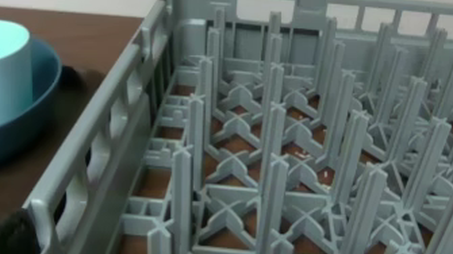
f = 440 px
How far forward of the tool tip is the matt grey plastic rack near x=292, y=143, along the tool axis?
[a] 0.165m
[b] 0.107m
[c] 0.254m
c
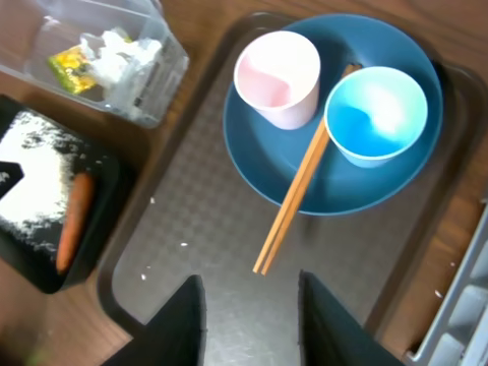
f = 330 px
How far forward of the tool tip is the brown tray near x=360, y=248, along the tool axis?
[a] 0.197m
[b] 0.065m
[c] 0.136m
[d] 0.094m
a
